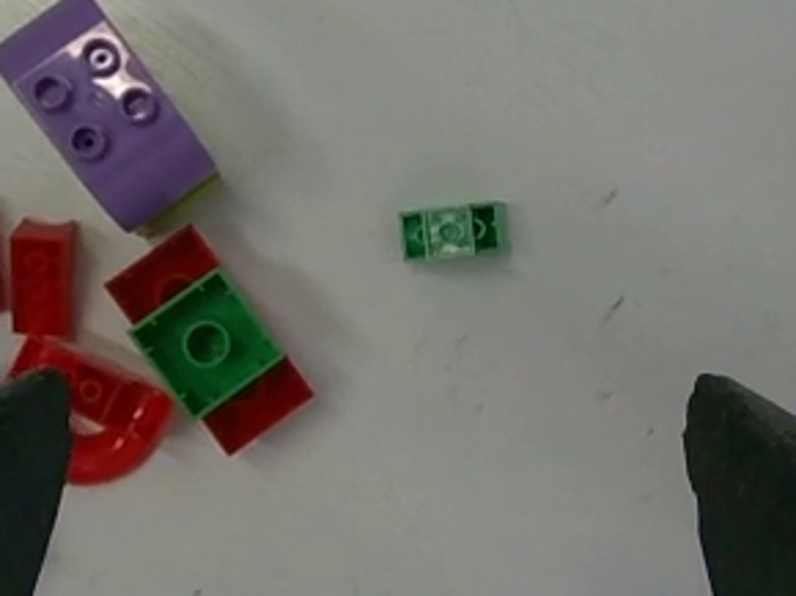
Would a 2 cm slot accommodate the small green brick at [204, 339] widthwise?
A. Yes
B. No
B
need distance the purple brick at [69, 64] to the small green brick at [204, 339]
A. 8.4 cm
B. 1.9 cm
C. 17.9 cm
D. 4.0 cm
A
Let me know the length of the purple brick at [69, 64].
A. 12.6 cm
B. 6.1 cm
B
